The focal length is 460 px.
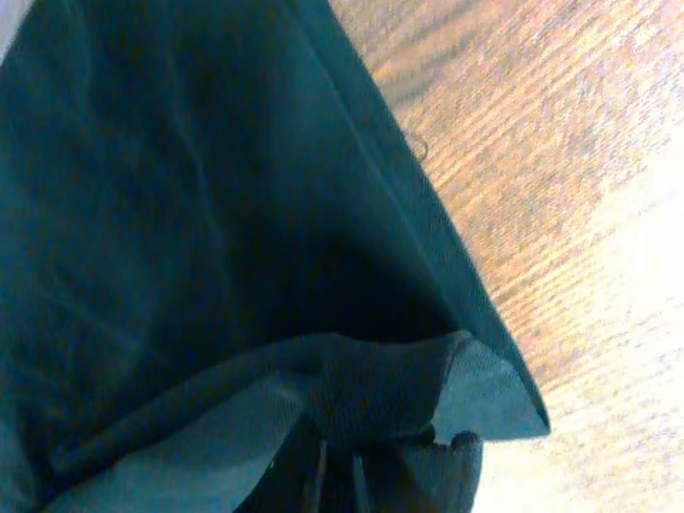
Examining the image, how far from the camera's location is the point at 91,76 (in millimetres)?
214

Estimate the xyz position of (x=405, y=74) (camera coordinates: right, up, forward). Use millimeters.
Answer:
(22, 63, 161)

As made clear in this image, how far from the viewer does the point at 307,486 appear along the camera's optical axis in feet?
0.20

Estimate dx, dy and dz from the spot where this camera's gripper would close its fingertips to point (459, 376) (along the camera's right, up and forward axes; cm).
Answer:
(4.4, -0.9, 7.3)

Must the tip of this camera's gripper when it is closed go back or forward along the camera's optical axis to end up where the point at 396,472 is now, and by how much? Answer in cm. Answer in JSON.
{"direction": "back", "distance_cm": 3.2}

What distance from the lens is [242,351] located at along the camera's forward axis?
22.2cm

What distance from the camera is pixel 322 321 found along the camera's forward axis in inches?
7.81

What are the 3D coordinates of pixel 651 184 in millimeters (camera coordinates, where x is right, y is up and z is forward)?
(93, 22, 138)

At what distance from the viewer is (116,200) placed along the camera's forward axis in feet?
0.78

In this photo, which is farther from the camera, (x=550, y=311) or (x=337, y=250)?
(x=337, y=250)

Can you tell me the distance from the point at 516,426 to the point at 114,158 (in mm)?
218

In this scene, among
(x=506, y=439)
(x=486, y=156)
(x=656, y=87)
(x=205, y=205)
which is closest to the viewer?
(x=656, y=87)

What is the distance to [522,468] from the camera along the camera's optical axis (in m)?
0.18

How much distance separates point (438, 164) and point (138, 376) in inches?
8.25

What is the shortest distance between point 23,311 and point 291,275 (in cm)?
21.0

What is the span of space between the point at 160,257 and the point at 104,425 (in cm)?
13.3

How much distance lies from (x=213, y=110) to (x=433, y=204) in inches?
3.94

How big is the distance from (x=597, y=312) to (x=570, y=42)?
0.09 m

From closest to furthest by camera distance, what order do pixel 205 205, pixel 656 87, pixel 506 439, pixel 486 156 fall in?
pixel 656 87 < pixel 486 156 < pixel 506 439 < pixel 205 205

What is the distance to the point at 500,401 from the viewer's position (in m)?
0.17

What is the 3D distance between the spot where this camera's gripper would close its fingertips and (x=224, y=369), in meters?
0.15

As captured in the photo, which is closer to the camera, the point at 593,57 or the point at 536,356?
the point at 593,57

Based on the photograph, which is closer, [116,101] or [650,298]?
[650,298]

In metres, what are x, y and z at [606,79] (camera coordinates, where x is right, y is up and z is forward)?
(0.078, 0.052, 0.136)

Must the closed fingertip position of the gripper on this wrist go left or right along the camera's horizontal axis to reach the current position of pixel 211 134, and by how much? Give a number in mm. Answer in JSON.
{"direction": "left", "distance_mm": 55}

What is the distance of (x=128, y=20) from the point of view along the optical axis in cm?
19.7

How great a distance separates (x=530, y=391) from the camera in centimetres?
17.0
